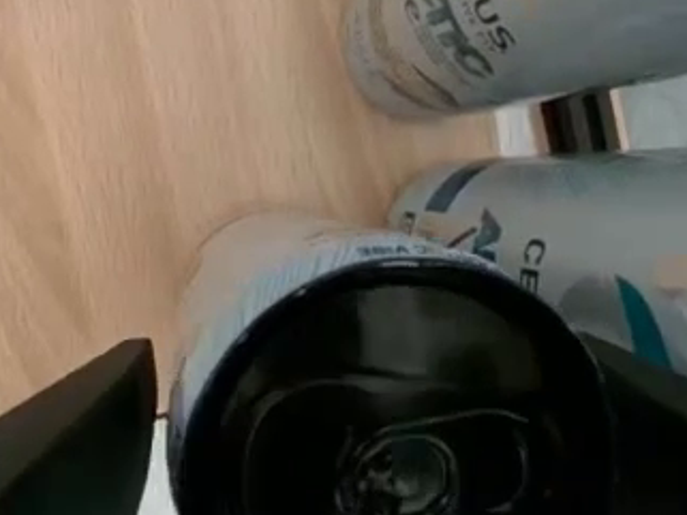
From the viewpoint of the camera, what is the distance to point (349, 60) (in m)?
0.228

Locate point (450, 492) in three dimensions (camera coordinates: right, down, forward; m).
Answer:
(0.013, 0.030, 0.088)

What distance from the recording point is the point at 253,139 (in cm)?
22.8

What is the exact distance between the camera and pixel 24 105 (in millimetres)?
210

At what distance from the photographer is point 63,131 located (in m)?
0.214

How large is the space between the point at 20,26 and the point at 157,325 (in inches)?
4.10

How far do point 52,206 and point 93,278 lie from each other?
0.027 m

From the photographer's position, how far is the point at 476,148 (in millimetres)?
251

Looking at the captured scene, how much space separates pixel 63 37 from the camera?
211 mm

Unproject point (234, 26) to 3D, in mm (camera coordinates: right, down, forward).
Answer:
(-36, -75, 223)

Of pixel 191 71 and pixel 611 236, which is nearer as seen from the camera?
pixel 611 236

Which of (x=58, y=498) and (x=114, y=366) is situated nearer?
(x=58, y=498)

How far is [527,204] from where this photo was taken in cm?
16.3

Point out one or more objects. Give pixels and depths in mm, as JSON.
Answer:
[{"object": "silver can", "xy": [386, 445], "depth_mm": 86}, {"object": "board", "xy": [97, 114], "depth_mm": 216}]

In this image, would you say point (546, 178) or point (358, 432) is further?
point (546, 178)

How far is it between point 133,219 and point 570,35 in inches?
5.71

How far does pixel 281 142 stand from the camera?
23.1 centimetres

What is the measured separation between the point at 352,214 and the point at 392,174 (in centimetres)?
2.0
